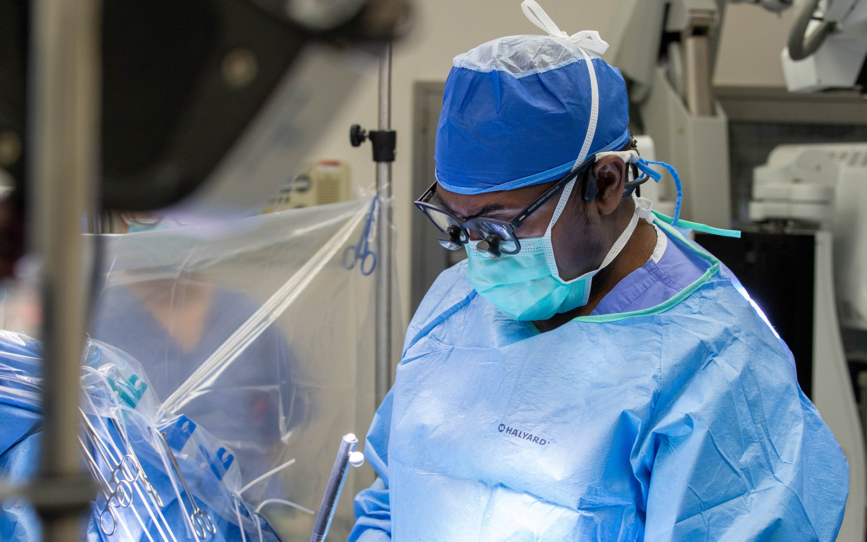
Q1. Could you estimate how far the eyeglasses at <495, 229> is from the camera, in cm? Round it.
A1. Measured from the camera, the eyeglasses at <495, 229> is 79 centimetres away.

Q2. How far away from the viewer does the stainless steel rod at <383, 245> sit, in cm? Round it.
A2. The camera is separated from the stainless steel rod at <383, 245> by 122 centimetres.

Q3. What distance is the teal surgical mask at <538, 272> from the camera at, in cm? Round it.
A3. Relative to the camera, the teal surgical mask at <538, 272> sits at a depth of 80 centimetres.

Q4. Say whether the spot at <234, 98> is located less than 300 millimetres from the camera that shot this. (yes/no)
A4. No

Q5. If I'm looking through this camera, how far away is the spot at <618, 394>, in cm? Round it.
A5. The camera sees the spot at <618, 394> at a depth of 73 centimetres.

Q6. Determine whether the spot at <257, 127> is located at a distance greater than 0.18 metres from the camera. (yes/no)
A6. Yes

